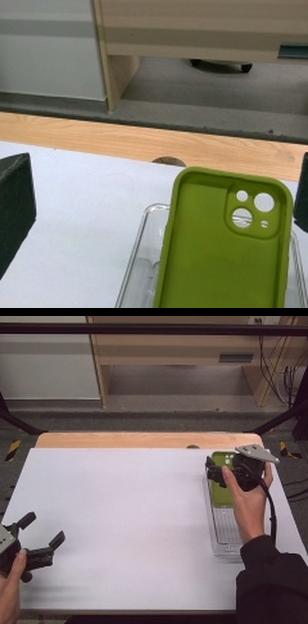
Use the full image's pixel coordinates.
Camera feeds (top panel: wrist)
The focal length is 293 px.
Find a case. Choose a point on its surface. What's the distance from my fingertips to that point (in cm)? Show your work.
Where the fingertips would meet: at (162, 163), depth ≈ 11.2 cm
Case: at (218, 254), depth ≈ 18.7 cm
Ahead = object depth − fingertip depth = 18.7 − 11.2 = 7.5 cm
Right of the fingertips ≈ 4.2 cm
Down from the fingertips ≈ 6.3 cm
Distance = √(ahead² + right² + down²) = √(7.5² + 4.2² + 6.3²) = 10.7 cm
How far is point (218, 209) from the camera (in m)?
0.196
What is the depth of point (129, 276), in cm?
17.2
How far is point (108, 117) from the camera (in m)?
1.572
